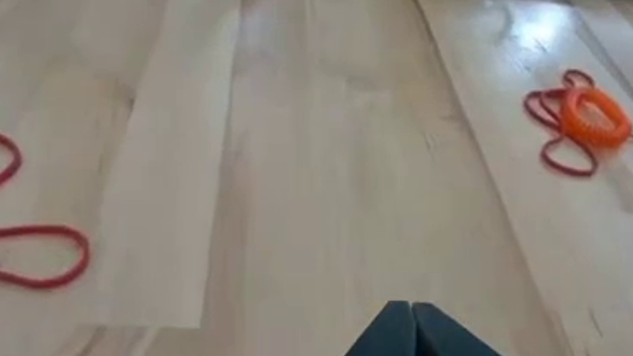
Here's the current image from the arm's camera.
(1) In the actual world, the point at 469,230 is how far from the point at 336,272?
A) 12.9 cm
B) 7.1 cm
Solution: B) 7.1 cm
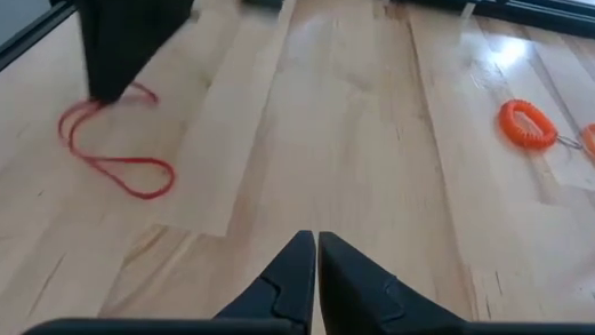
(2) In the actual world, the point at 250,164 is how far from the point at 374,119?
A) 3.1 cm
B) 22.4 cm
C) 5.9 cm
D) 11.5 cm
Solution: D) 11.5 cm
